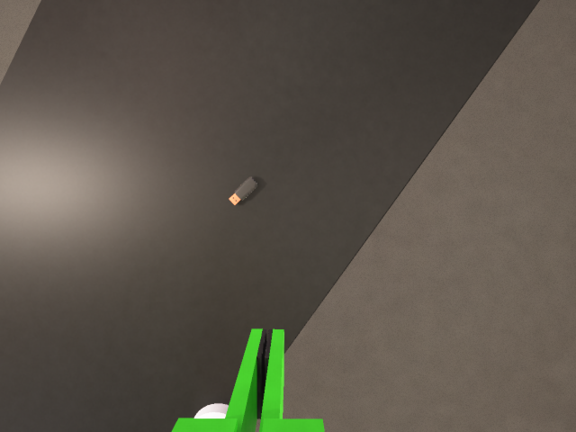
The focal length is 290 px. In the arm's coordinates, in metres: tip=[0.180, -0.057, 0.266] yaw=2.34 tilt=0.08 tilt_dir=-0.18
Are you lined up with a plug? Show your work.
Plug: at (244, 190)
Where the gripper would land: (296, 241)
Offset right in the image: about -0.069 m
Offset up in the image: about 0.071 m
Image right, in the arm's axes = (cos(yaw), sin(yaw)) = (cos(2.34), sin(2.34)) = (-0.696, 0.718)
Image up, in the arm's axes = (-sin(yaw), cos(yaw)) = (-0.718, -0.696)
Move = offset right * image right + offset up * image up = -0.069 * (-0.696, 0.718) + 0.071 * (-0.718, -0.696) = (-0.003, -0.099) m
Target = tip + move = (0.180, -0.057) + (-0.003, -0.099) = (0.177, -0.156) m
Distance to move = sqrt((-0.003)^2 + (-0.099)^2) = 0.099 m
Lined up (within 0.02 m)? 0.099 >= 0.02, so no
